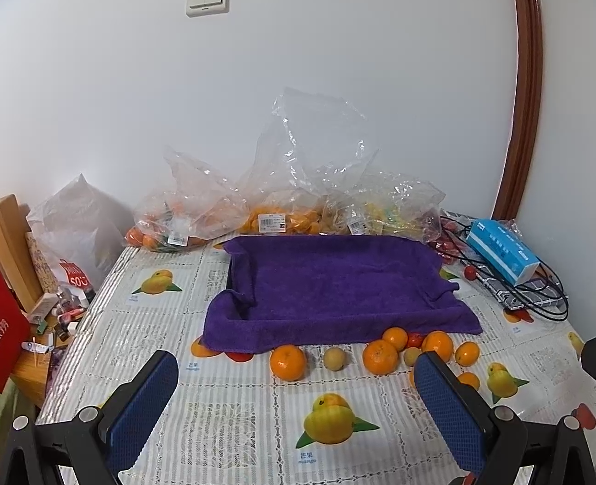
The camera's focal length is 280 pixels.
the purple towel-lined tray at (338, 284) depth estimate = 44 centimeters
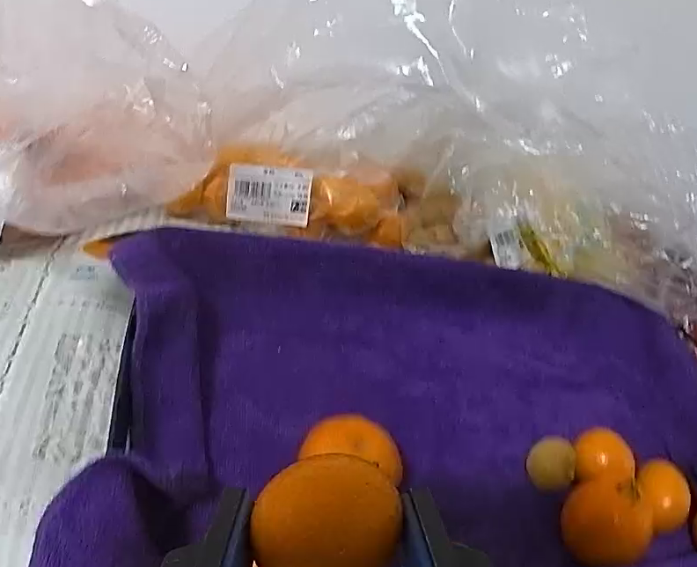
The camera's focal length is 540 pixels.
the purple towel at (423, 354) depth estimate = 29 centimeters
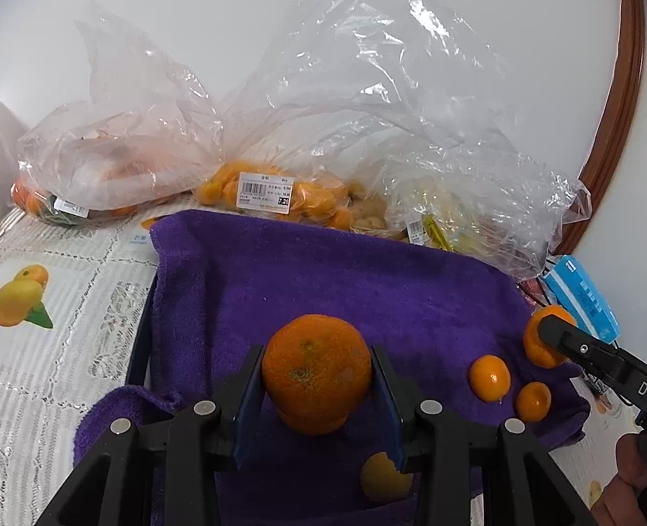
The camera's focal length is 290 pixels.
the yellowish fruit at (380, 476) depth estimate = 10 centimeters
